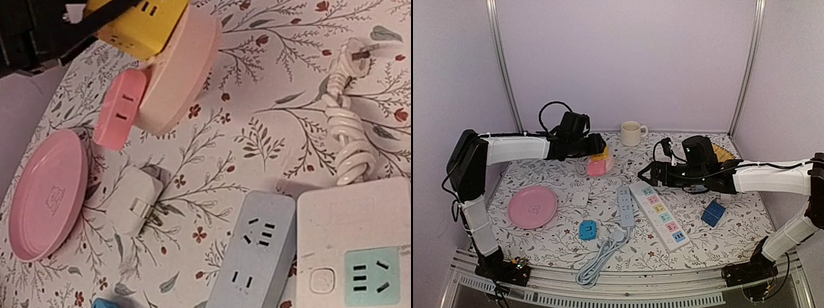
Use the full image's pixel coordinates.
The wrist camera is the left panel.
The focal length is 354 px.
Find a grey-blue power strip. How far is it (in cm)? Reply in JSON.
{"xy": [239, 301], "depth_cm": 23.2}
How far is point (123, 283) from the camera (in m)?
0.341
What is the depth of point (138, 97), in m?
0.222
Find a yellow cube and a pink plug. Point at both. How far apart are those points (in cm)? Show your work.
Yellow cube: pixel (141, 1), depth ≈ 21.2 cm
Pink plug: pixel (118, 107), depth ≈ 21.7 cm
Difference across the image ≈ 7.3 cm
Depth difference = 21.7 - 21.2 = 0.5 cm
Straight-line distance = √(difference across the image² + depth difference²) = √(7.3² + 0.5²) = 7.3 cm
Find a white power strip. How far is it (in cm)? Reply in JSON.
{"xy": [358, 290], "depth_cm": 18.5}
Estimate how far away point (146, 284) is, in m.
0.324
